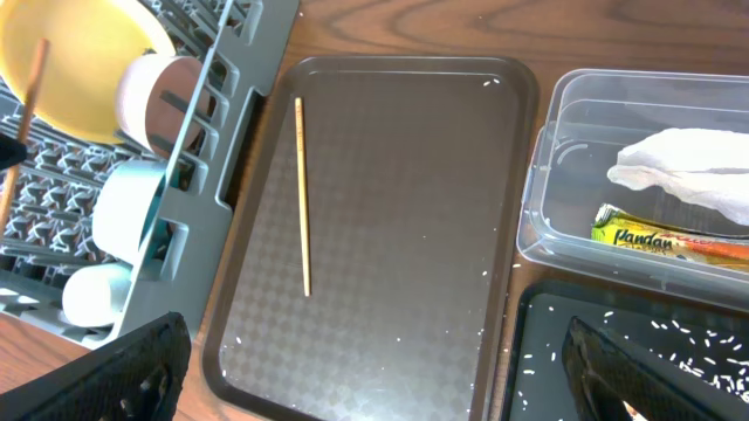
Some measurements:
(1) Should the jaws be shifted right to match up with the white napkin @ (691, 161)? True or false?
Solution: true
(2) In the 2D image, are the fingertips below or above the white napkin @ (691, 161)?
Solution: below
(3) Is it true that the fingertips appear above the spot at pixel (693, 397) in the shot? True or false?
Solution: true
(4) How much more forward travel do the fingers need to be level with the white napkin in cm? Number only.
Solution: 21.5
